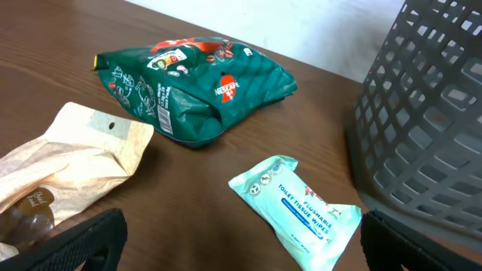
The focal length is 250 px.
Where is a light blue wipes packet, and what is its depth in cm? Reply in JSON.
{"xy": [315, 225], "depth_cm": 22.0}
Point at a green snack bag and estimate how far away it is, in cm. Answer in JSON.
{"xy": [191, 83], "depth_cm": 27.8}
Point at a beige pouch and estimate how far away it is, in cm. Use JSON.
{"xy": [65, 168], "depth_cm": 19.2}
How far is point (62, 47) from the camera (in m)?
0.39
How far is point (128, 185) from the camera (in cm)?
24.7
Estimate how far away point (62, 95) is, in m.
0.31
